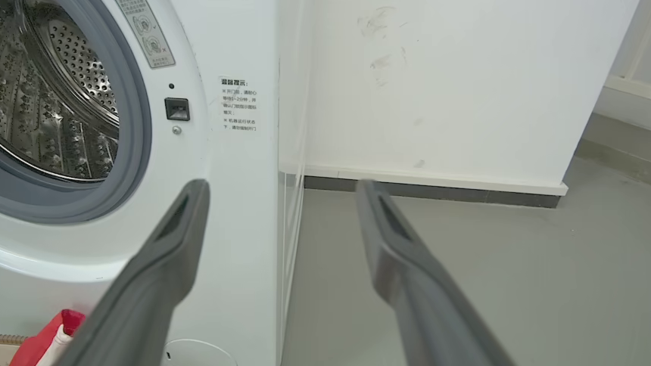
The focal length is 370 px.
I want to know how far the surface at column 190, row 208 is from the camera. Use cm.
It's roughly 9.2 cm from the lens.
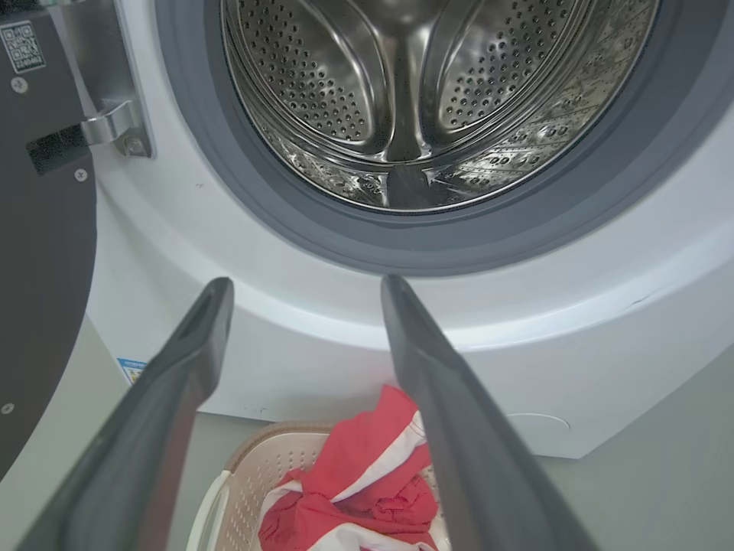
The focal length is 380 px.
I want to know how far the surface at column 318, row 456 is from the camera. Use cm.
It's roughly 41.8 cm from the lens.
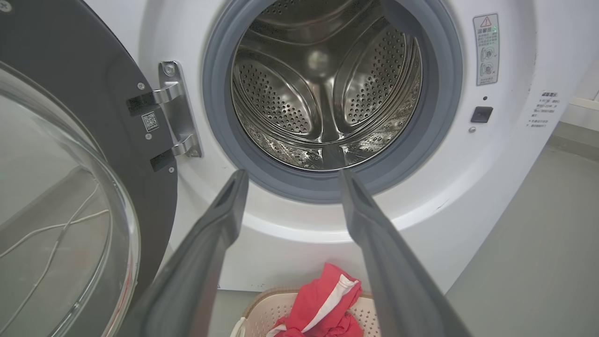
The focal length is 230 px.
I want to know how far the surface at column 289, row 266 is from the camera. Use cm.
It's roughly 48.8 cm from the lens.
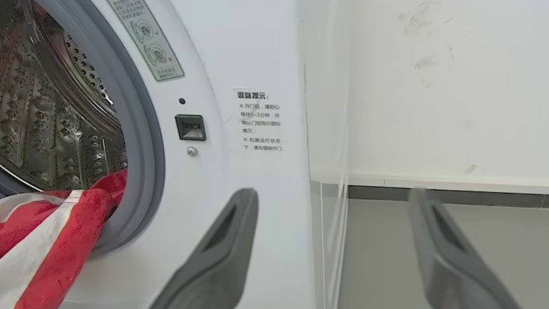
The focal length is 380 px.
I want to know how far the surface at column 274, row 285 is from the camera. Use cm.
It's roughly 37.4 cm from the lens.
